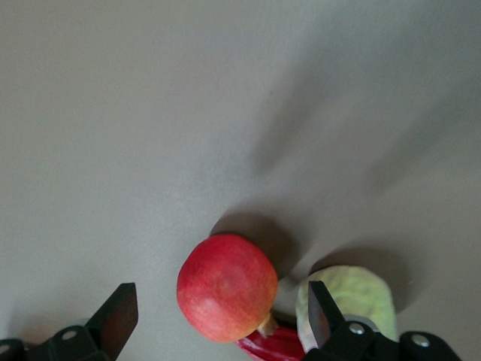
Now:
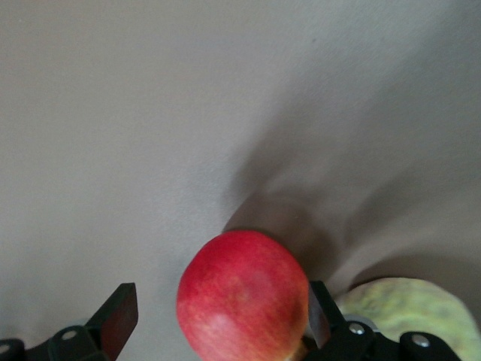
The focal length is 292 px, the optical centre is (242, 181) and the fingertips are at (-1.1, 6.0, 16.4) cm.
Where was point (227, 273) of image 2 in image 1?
[213, 269]
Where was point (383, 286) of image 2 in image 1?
[329, 273]
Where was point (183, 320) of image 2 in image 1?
[182, 304]
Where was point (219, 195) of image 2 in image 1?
[206, 206]
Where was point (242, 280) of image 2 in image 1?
[223, 273]
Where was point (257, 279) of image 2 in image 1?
[234, 272]
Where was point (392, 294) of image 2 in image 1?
[334, 278]
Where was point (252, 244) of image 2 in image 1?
[231, 246]
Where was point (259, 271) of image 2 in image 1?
[236, 267]
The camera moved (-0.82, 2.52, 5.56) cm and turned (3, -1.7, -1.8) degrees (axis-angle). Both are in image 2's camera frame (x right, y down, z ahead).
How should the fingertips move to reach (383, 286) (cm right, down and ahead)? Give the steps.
Match in image 1: (329, 273)
Lens distortion: small
With the camera's turn undone = (329, 273) rotated by (-3, 1.7, 1.8) degrees = (337, 294)
Disparity in x = 337 - 383 = -46 px
Pixels from centre = 337 - 242 = 95 px
Depth = (focal length * move right - pixels from centre * move ahead) / disparity = (292 * (-0.82) - 95 * 5.56) / (-46) = (-239.44 - 528.2) / (-46) = -767.64 / (-46) = 16.7 cm
Right of the camera: about 8.2 cm
Down from the camera: about 6.1 cm
Offset = (right, down, depth) - fingertips = (8.2, 6.1, 16.7) - (-1.1, 6.0, 16.4) = (9.3, 0.1, 0.3) cm
Between the fingers? no
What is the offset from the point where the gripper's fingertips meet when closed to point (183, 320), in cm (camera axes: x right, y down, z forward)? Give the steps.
Match in image 1: (182, 304)
Lens distortion: small
With the camera's turn undone = (182, 304) rotated by (-3, 1.7, 1.8) degrees = (186, 320)
Disparity in x = 186 - 183 = 3 px, too small to triangulate
Depth by eye: about 15.2 cm
Right of the camera = (x - centre x) * depth / focal length = (183 - 242) * 15.2 / 292 = -3.1 cm
Down from the camera = (y - centre y) * depth / focal length = (320 - 181) * 15.2 / 292 = 7.2 cm
Offset = (right, down, depth) - fingertips = (-3.1, 7.2, 15.2) - (-1.1, 6.0, 16.4) = (-2.0, 1.2, -1.2) cm
Between the fingers? maybe
